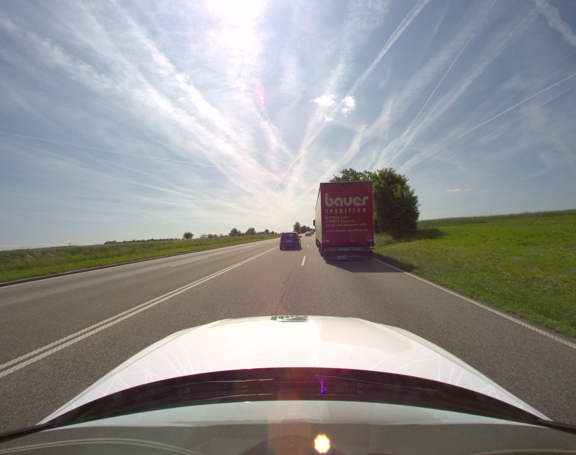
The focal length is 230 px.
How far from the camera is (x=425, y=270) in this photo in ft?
25.8

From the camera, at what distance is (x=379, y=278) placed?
23.6 ft

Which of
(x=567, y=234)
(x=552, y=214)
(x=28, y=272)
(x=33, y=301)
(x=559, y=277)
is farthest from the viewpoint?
(x=552, y=214)

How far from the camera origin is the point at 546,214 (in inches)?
1265

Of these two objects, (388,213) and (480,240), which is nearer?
(480,240)

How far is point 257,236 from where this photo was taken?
1997 inches

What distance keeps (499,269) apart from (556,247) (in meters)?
5.90

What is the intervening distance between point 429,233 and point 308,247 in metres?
10.3

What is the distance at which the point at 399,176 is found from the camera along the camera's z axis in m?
21.9

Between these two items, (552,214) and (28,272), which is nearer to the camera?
(28,272)

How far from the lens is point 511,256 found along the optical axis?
9380 mm

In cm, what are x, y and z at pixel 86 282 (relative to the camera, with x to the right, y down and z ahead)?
(-697, 188, 784)

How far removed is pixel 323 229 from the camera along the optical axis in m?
11.1

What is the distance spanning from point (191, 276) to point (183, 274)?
70cm

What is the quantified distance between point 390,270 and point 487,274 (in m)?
2.89

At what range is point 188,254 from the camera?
693 inches

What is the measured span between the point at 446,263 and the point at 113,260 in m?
16.8

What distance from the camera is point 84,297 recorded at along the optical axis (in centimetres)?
576

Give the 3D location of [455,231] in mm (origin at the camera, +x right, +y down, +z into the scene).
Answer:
(12810, 293, 17648)

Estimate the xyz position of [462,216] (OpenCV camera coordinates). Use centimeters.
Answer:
(2973, -189, 3936)

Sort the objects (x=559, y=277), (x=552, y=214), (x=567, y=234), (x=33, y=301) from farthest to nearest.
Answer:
(x=552, y=214), (x=567, y=234), (x=559, y=277), (x=33, y=301)

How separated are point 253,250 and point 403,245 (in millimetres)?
11646
